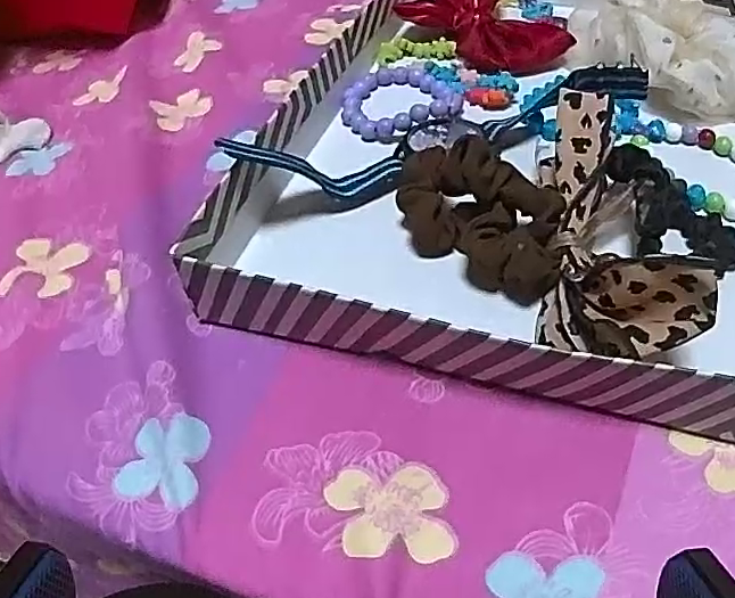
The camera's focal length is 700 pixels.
Q1. I'd like the distance from the camera to the striped tray at (487,351).
A1. Around 215 millimetres

Q2. Now determine: the surface at (181,295) or the surface at (645,412), which is farther from the camera?
A2. The surface at (181,295)

Q3. What is the distance between the striped tray at (487,351) and the surface at (645,412), measured point to point?
A3. Around 57 millimetres

Q4. depth of the surface at (117,127)
A4. Around 382 millimetres

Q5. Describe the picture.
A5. A shallow striped box holding hair accessories and beaded bracelets sits on a pink and purple floral cloth, with the dark tips of a gripper at the bottom edge.

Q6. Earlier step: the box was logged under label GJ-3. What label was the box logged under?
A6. GJ-3

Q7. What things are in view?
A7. Striped box, scrunchies, bows, beaded bracelets, striped ribbon, floral cloth, gripper tips

